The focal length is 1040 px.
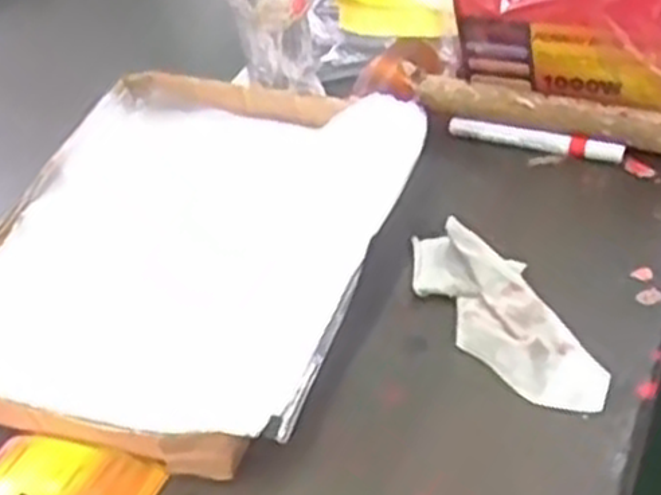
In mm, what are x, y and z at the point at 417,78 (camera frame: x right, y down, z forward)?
(69, -134, 818)

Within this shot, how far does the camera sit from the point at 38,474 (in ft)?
1.928

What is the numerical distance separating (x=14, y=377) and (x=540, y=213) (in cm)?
35.8

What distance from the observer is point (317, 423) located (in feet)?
1.961

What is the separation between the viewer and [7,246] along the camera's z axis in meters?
0.703

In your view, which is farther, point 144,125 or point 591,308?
point 144,125

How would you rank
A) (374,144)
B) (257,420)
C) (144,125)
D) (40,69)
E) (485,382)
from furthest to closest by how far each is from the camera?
(40,69) → (144,125) → (374,144) → (485,382) → (257,420)

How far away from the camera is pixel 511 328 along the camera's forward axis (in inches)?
24.47

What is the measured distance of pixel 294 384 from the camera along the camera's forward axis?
1.840ft

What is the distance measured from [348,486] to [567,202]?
11.12 inches

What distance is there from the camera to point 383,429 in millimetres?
593

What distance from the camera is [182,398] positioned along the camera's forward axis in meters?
0.577

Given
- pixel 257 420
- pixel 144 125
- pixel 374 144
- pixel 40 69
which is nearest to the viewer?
pixel 257 420

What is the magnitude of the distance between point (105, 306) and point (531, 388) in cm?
27.4

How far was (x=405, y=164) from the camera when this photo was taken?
0.667 meters

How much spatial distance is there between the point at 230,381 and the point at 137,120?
11.14 inches

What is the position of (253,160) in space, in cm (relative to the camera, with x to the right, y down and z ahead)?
(-5.5, -6.2, 74.7)

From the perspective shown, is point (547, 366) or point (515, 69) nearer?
point (547, 366)

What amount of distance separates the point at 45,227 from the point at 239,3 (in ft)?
0.705

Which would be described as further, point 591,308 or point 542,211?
point 542,211

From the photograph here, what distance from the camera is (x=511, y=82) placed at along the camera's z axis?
2.623 ft

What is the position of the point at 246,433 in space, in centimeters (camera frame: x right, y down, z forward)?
(-4.3, 9.7, 54.4)

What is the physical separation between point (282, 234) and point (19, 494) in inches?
8.69
